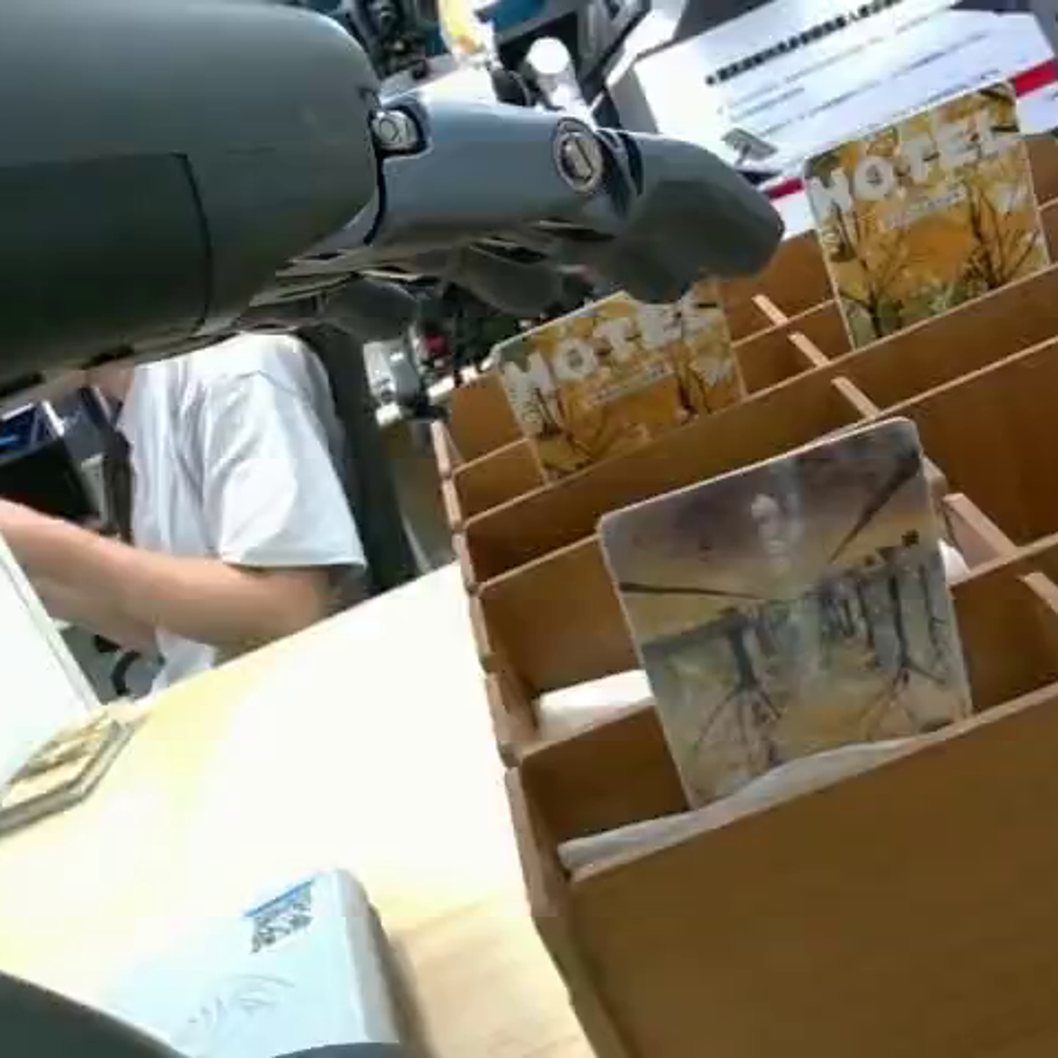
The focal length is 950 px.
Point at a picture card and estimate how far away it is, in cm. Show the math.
Position in the image: (787, 609)
Edge pixels: (639, 662), (943, 561)
Size in pixels = √((943 − 639)² + (662 − 561)²) = 320 px
Actual size ≈ 5.0 cm
Depth = focal length × actual size / size in pixels = 950 × 5.0 / 320 = 14.8 cm
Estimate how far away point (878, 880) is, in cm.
14.3
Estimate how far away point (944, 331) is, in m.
0.21
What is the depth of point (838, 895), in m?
0.14
